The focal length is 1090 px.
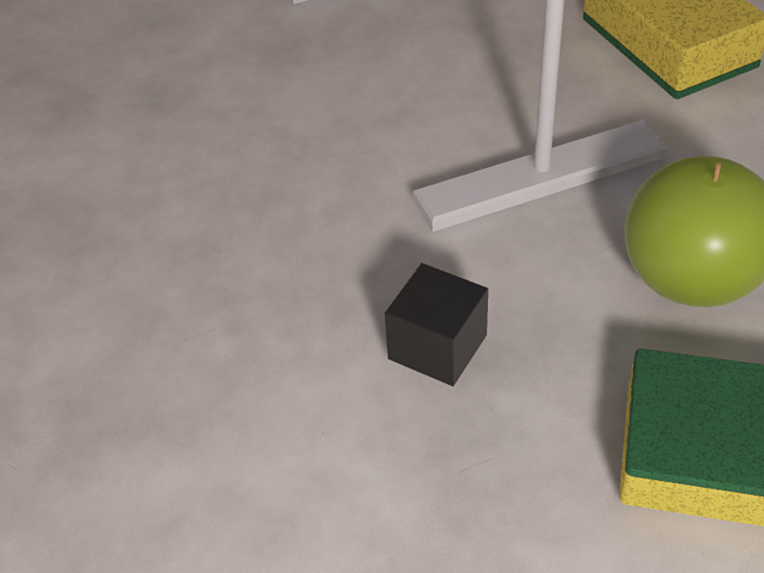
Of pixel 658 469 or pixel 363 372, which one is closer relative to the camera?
pixel 658 469

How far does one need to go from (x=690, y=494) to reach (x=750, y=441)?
0.123 feet

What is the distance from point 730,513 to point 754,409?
2.01 inches

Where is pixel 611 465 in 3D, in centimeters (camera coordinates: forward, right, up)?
(54.2, 11.4, -8.9)

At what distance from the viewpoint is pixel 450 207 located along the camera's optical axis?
25.72 inches

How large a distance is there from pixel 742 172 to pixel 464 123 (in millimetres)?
208

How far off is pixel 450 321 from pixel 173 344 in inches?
6.31

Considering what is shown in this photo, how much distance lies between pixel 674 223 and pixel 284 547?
0.255 m

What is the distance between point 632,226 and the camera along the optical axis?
1.918 ft

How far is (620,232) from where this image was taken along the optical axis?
649 millimetres

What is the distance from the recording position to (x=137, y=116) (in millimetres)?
745

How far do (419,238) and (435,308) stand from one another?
0.099m

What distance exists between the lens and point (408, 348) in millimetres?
576

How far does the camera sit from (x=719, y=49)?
2.336 ft

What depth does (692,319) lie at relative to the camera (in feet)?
1.975

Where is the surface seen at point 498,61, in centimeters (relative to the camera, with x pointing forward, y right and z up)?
(76.6, 8.1, 15.8)

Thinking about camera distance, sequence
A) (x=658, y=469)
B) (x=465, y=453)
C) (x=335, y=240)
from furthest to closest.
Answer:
(x=335, y=240), (x=465, y=453), (x=658, y=469)

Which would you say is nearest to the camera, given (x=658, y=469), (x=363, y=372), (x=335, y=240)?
(x=658, y=469)

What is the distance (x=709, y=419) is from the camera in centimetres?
51.9

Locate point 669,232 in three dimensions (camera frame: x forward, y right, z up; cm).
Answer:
(56.2, 14.8, 2.8)

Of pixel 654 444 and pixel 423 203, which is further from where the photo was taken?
pixel 423 203

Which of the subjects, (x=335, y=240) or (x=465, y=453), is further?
(x=335, y=240)

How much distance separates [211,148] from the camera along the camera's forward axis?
719mm
